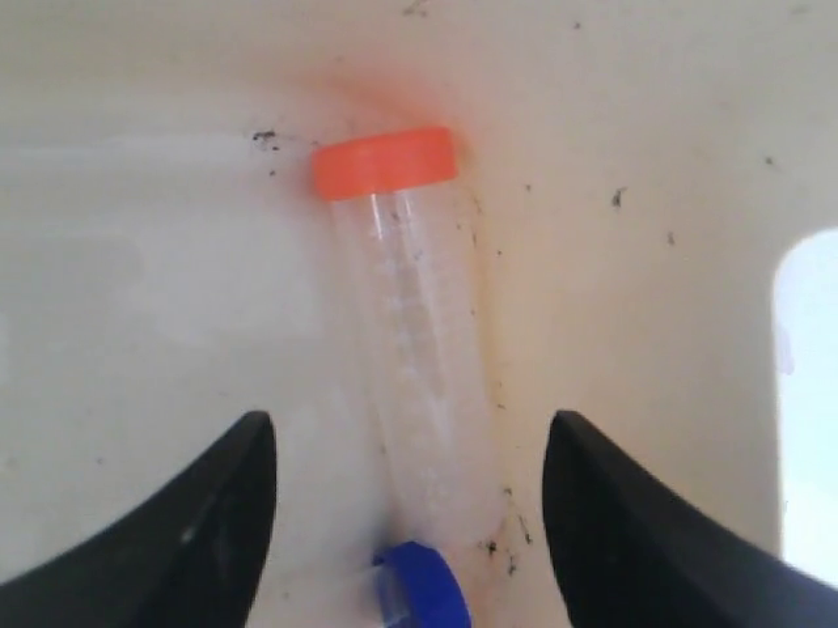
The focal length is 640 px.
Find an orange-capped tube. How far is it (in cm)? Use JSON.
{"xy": [402, 225], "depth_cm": 15.7}
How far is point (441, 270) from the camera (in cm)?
17.0
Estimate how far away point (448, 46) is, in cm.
14.0
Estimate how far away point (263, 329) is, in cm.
16.1
